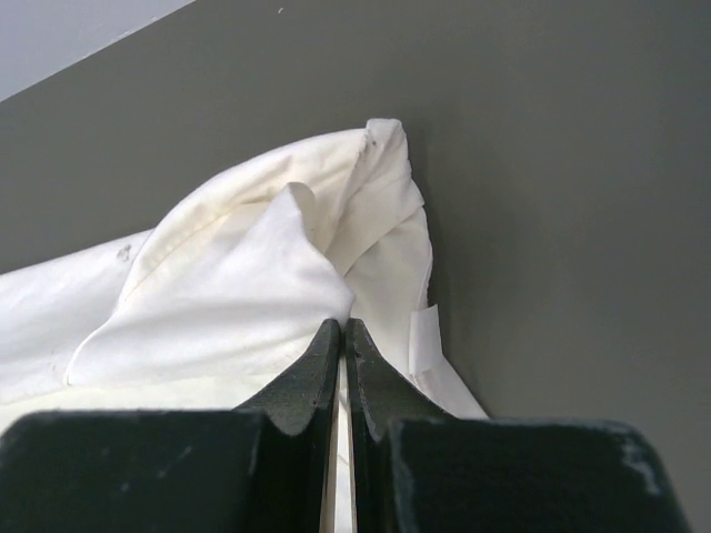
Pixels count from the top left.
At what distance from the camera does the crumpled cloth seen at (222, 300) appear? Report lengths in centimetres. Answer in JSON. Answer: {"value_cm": 22.0}
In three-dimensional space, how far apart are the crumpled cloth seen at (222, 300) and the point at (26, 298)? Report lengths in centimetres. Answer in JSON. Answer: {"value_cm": 26.0}
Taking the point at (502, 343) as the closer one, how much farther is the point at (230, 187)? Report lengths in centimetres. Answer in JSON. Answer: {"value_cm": 4.0}
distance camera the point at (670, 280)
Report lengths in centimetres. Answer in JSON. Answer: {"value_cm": 19.2}
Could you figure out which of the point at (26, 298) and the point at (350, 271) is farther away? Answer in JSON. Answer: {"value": "point at (26, 298)"}
